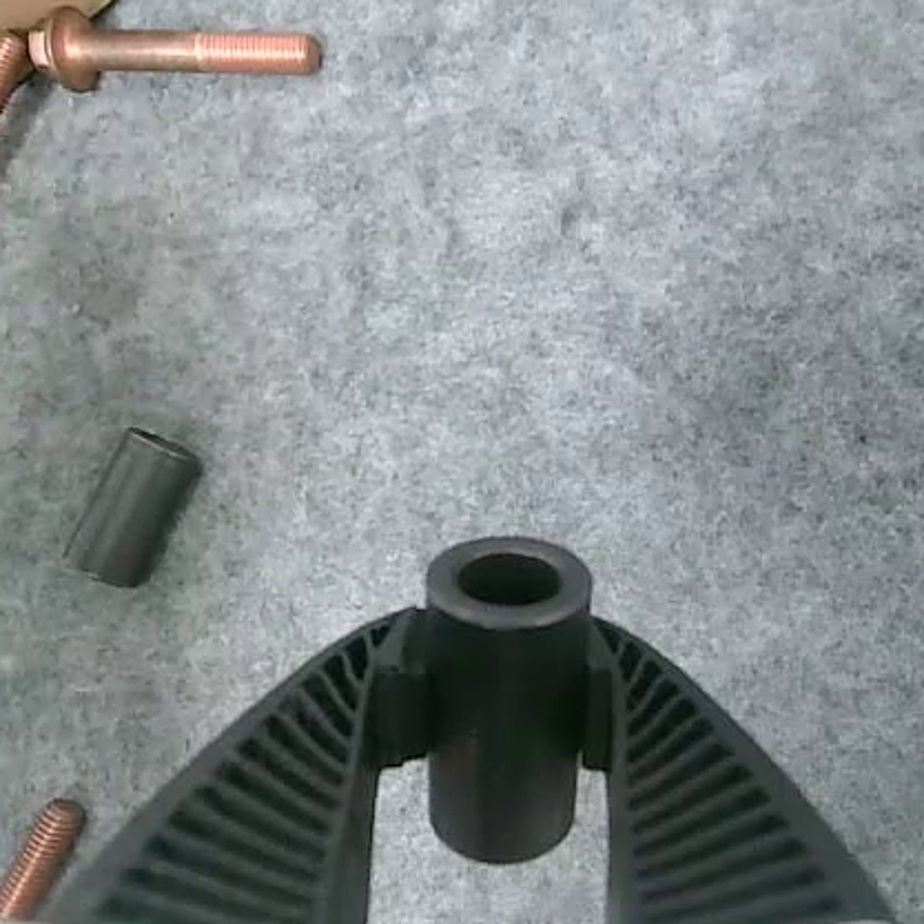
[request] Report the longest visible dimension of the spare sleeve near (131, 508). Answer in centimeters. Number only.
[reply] 3.6
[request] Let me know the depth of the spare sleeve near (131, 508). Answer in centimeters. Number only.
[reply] 23.4
